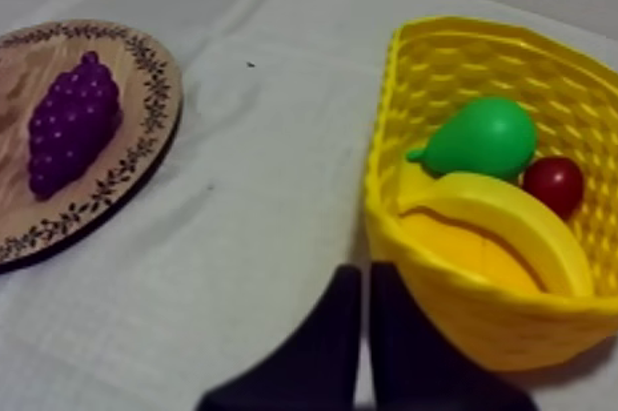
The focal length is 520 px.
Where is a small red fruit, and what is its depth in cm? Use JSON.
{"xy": [553, 182], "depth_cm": 34.5}
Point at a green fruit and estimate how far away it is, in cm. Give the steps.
Position in the image: (481, 144)
Opposite edges: (469, 171), (475, 101)
Apparent size = sqrt((475 - 469)^2 + (171 - 101)^2) = 70 px
Real size: about 5.0 cm
Distance = focal length * real size / apparent size = 520 * 5.0 / 70 = 37.1 cm
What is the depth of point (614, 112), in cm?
34.9
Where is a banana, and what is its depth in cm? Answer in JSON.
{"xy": [472, 198], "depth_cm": 33.9}
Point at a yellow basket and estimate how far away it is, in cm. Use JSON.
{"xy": [460, 59], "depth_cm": 35.8}
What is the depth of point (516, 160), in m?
0.345
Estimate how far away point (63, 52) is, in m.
0.424
